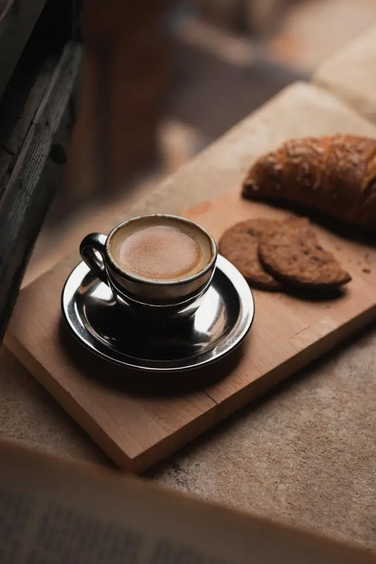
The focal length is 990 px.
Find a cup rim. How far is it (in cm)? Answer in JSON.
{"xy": [160, 282], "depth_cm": 59.8}
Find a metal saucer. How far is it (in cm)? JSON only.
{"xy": [158, 339], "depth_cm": 63.4}
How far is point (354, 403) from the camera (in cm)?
65.9
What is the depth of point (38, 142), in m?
0.665
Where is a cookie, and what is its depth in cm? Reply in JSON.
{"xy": [299, 256], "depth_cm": 70.0}
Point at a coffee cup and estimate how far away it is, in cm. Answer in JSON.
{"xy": [153, 263], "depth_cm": 62.1}
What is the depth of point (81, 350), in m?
0.637
